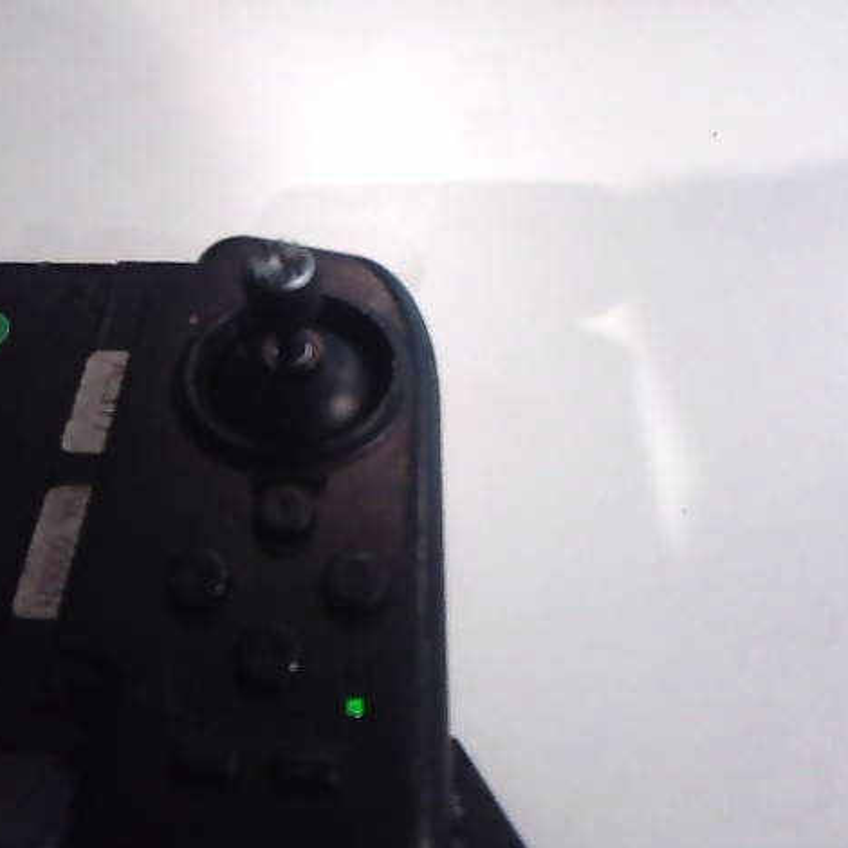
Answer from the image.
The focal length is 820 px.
Based on the hand-eye camera, up or down to aim at the twin stick located at [282, 276]? up
With 2 in more along my pointing direction, would I still be short of the twin stick located at [282, 276]? True or false? false
